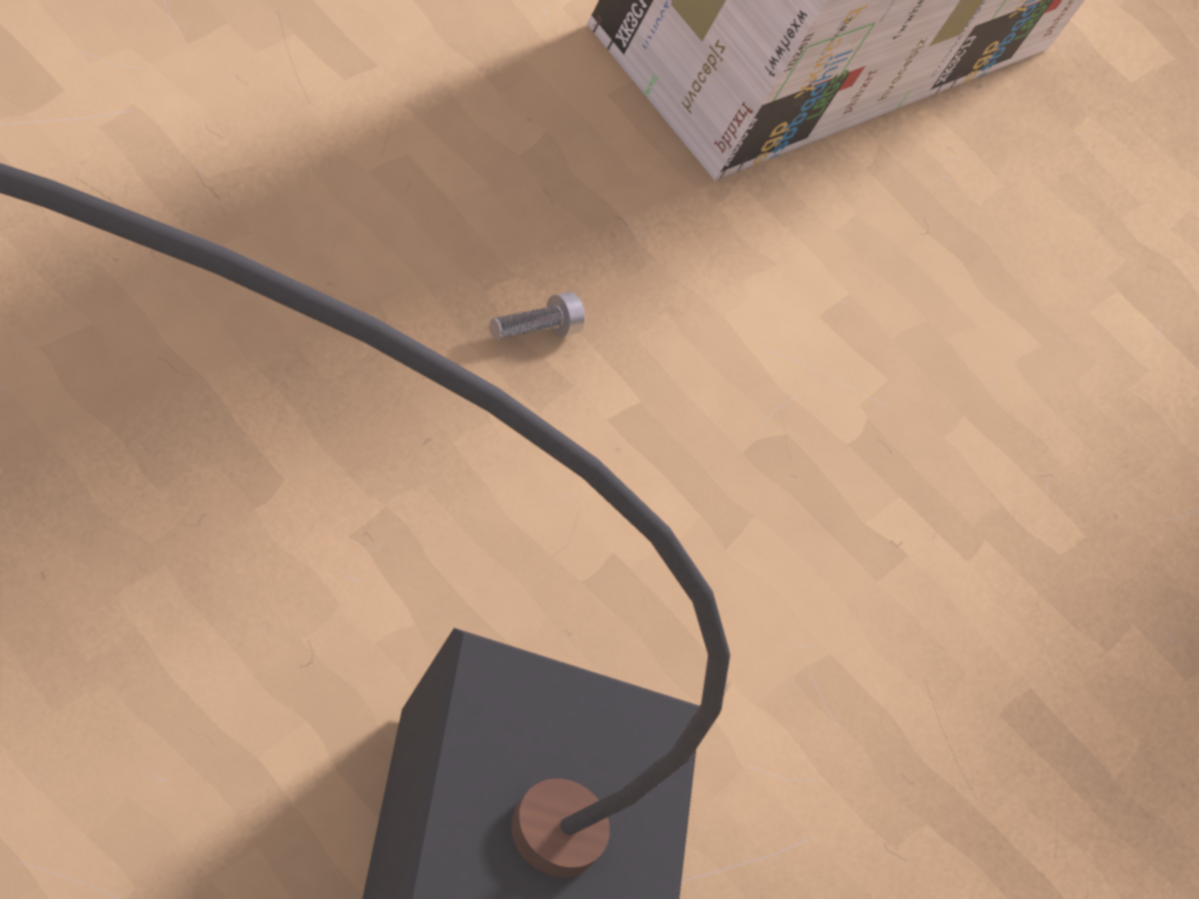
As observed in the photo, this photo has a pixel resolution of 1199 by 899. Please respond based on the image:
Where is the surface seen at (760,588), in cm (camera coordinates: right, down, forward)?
(4.1, 3.6, 58.9)

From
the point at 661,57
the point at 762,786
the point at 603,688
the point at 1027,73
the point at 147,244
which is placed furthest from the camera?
the point at 1027,73

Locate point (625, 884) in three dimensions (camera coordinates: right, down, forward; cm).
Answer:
(0.5, 9.0, 47.7)

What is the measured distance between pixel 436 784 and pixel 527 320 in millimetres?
163

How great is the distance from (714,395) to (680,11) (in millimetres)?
114

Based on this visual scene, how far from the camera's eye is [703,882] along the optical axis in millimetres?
535

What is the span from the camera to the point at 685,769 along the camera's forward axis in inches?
19.62

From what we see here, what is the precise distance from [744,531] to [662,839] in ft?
0.42

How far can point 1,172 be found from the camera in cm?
30.6

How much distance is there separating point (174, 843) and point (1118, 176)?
0.39 meters

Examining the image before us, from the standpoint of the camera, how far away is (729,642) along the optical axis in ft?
1.89

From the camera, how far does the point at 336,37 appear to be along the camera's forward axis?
0.64 m

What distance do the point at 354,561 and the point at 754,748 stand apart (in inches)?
4.23

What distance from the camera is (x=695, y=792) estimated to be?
548 mm

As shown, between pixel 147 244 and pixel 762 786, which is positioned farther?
pixel 762 786

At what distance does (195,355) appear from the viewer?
565 mm

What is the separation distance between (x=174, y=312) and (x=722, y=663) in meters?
0.23

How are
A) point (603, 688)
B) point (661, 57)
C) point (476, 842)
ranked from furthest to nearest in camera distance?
point (661, 57) → point (603, 688) → point (476, 842)

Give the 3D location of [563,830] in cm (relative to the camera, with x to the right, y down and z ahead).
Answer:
(-0.7, 7.8, 47.3)

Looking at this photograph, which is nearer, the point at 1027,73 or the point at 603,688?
the point at 603,688

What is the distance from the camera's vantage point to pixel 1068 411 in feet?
2.19

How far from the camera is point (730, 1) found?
636 millimetres

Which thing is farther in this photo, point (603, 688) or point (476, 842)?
point (603, 688)
